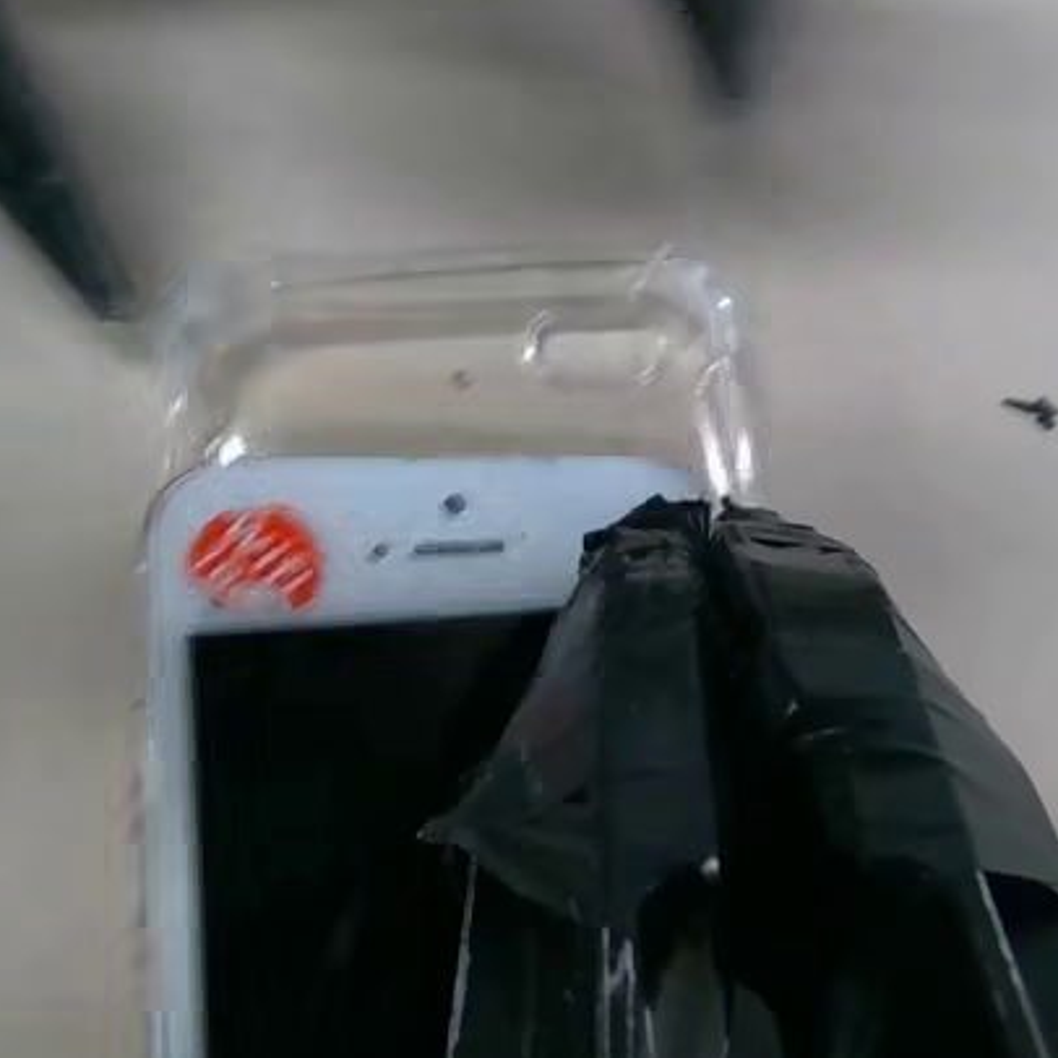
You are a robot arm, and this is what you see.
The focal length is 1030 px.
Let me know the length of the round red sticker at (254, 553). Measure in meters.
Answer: About 0.011m.
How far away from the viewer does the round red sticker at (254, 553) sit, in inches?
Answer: About 3.4in.
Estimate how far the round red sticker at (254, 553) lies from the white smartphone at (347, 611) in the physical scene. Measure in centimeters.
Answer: About 0.9cm.
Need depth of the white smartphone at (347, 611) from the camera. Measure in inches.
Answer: About 3.5in.
